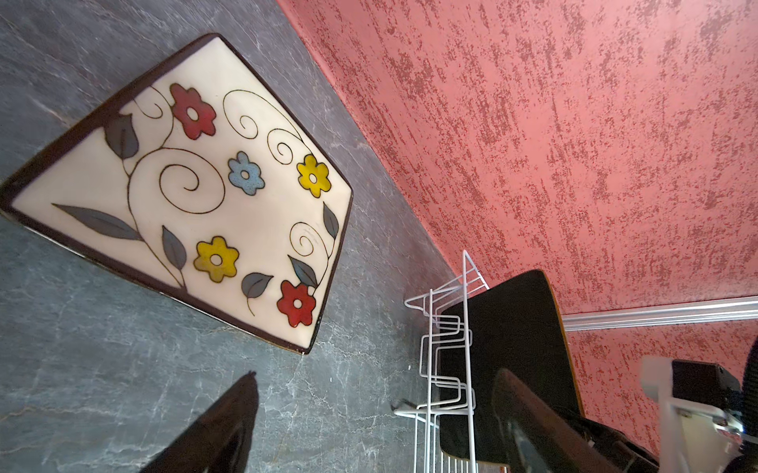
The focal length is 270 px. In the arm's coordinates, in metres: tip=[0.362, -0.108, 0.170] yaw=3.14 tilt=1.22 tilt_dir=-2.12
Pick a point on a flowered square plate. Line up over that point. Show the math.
Flowered square plate: at (188, 188)
Where the gripper would land: (173, 385)
Gap right in the picture ≈ -0.031 m (measured in the arm's xy plane; from this camera angle, the point appears right of the landing spot)
Gap up in the picture ≈ 0.126 m
Picture right, in the arm's axes = (cos(yaw), sin(yaw)) = (cos(3.14), sin(3.14)) = (-1.000, 0.002)
Picture up, in the arm's axes = (-sin(yaw), cos(yaw)) = (-0.002, -1.000)
Move = gap right × picture right + gap up × picture up = -0.031 × (-1.000, 0.002) + 0.126 × (-0.002, -1.000) = (0.031, -0.126) m
Goal = tip + move = (0.362, -0.108) + (0.031, -0.126) = (0.393, -0.234) m
Distance to move = √(0.031² + (-0.126)²) = 0.130 m
Lined up already (within 0.02 m)? 0.130 ≥ 0.02, so no
